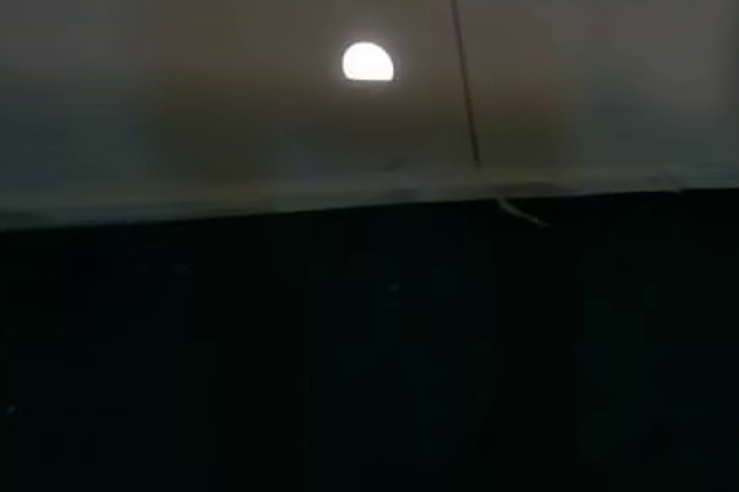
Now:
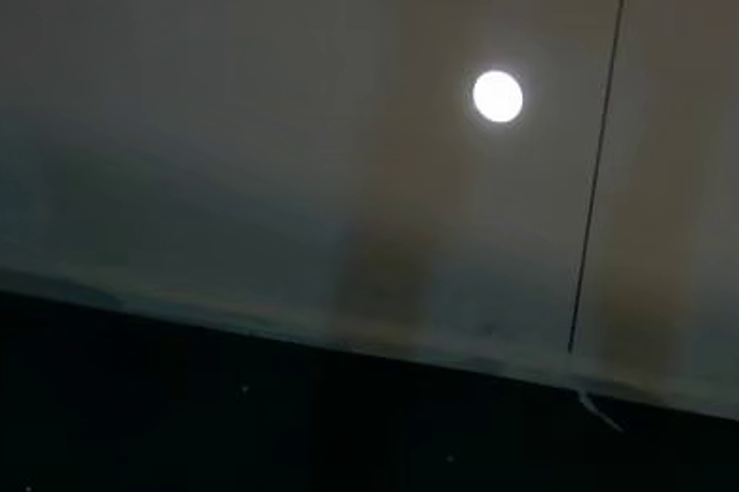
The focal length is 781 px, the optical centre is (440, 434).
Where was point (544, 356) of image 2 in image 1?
[454, 175]
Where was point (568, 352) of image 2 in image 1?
[477, 166]
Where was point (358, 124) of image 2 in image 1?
[223, 11]
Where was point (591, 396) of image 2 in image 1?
[510, 200]
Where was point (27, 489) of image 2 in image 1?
[19, 405]
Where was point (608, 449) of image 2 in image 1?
[538, 244]
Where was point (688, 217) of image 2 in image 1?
[549, 21]
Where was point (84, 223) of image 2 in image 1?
[0, 158]
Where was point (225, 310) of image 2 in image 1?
[151, 204]
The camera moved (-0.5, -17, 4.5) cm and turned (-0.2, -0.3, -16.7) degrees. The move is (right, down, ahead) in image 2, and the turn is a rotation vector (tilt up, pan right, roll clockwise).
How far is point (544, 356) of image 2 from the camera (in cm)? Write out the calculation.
Match in image 1: (454, 175)
Lens distortion: small
Corrected for the turn = (454, 175) rotated by (0.2, 0.3, 16.7) degrees = (532, 187)
Disparity in y = 187 - 356 = -169 px
Pixels from centre = 187 - 434 = -247 px
Depth = (focal length * move down - pixels from centre * move ahead) / disparity = (781 * (-17) - (-247) * 4.5) / (-169) = (-13277 - (-1111.5)) / (-169) = -12165.5 / (-169) = 72.0 cm
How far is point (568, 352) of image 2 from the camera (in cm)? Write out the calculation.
Match in image 1: (477, 166)
Lens distortion: small
Corrected for the turn = (477, 166) rotated by (0.2, 0.3, 16.7) degrees = (557, 185)
Disparity in y = 185 - 352 = -167 px
Pixels from centre = 185 - 434 = -249 px
Depth = (focal length * move down - pixels from centre * move ahead) / disparity = (781 * (-17) - (-249) * 4.5) / (-167) = (-13277 - (-1120.5)) / (-167) = -12156.5 / (-167) = 72.8 cm
